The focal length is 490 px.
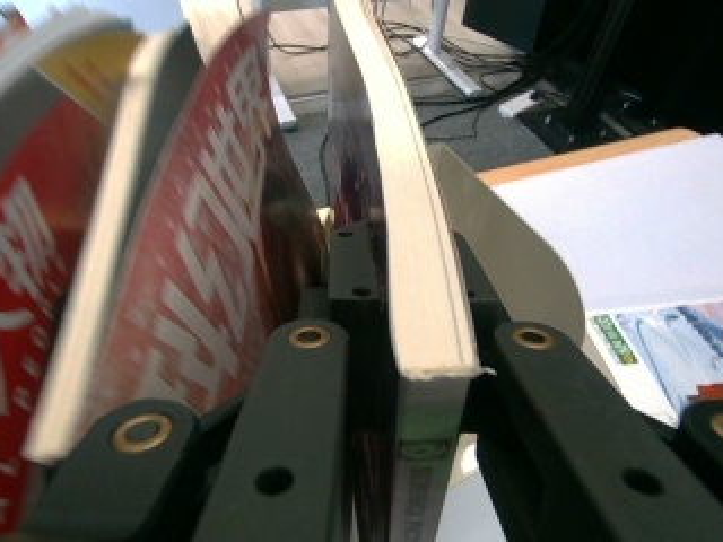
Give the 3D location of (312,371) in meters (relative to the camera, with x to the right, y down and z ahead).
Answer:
(-0.007, 0.014, 0.068)

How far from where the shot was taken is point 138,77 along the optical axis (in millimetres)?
164

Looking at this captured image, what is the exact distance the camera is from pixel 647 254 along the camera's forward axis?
1.578ft

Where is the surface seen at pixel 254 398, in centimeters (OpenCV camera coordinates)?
(-1.4, 1.6, 6.2)

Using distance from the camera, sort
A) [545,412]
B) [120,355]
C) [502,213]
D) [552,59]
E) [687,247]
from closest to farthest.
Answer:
1. [545,412]
2. [120,355]
3. [502,213]
4. [687,247]
5. [552,59]

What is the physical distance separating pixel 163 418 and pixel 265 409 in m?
0.01

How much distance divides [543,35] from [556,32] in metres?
0.05

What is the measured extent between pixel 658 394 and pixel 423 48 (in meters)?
2.16

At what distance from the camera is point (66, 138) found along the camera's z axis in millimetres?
152

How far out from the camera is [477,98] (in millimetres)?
1969

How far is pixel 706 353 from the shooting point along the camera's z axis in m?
0.39

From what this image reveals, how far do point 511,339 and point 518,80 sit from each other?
2.24 m

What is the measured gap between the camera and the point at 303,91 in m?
1.93

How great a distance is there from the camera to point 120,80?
0.575 feet

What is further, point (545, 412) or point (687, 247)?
point (687, 247)

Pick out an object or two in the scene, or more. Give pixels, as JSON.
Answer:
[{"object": "red covers", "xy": [188, 281]}]

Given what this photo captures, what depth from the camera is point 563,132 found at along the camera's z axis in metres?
1.81

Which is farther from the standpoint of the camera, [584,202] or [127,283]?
[584,202]
